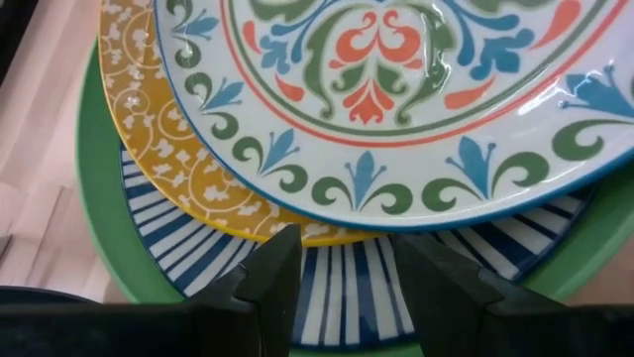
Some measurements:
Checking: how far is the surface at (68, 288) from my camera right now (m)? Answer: 0.198
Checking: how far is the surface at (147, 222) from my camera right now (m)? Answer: 0.139
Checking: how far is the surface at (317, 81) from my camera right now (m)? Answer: 0.122
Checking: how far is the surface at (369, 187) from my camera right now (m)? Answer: 0.103
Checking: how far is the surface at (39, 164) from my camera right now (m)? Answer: 0.236
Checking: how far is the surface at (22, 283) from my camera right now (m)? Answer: 0.214
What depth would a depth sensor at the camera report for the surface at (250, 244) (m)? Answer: 0.127
